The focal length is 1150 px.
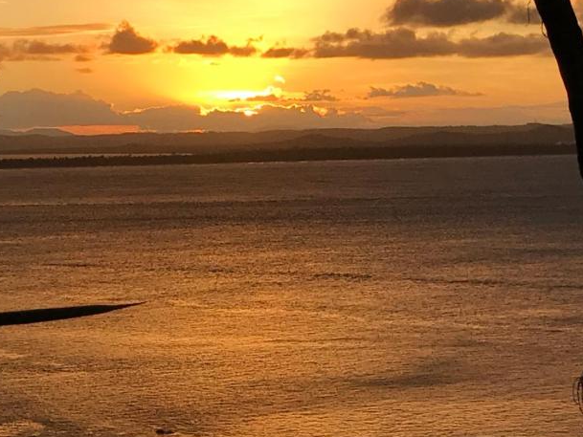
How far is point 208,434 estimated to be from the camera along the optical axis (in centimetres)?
5530

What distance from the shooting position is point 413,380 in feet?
215

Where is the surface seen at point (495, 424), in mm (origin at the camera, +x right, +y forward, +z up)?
(9850, 56535, -9957)

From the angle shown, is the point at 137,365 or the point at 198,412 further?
the point at 137,365

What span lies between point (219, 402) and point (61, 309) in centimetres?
5479

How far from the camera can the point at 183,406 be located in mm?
60244

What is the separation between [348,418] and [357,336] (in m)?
22.0

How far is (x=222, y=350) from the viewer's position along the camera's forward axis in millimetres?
74386

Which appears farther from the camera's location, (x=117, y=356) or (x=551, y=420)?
(x=117, y=356)

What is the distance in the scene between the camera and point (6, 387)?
2473 inches

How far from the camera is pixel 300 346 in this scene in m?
75.6

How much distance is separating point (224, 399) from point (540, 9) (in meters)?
54.6

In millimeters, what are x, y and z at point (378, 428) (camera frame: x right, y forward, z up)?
(4155, 55652, -10084)

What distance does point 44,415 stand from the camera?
188ft

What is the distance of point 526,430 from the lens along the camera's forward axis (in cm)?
5544

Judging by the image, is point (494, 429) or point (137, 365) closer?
point (494, 429)

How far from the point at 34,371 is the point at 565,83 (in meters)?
62.1

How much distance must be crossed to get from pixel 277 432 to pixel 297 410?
400 centimetres

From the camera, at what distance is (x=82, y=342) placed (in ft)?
257

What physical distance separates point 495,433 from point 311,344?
76.7ft

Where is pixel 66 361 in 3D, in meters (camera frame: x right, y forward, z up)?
(-14.03, 71.34, -8.96)
